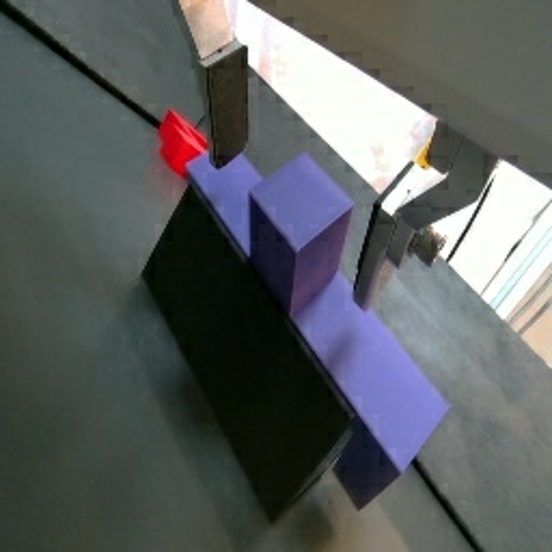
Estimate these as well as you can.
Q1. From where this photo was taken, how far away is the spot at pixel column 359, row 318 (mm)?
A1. around 149 millimetres

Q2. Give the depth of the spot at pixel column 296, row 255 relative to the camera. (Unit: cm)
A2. around 12.4 centimetres

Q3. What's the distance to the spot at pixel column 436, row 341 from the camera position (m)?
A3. around 0.380 metres

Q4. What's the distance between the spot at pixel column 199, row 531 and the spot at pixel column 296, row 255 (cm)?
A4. around 7.8 centimetres

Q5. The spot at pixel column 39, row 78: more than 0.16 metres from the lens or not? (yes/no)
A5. yes

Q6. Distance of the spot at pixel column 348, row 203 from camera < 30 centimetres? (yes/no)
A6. yes

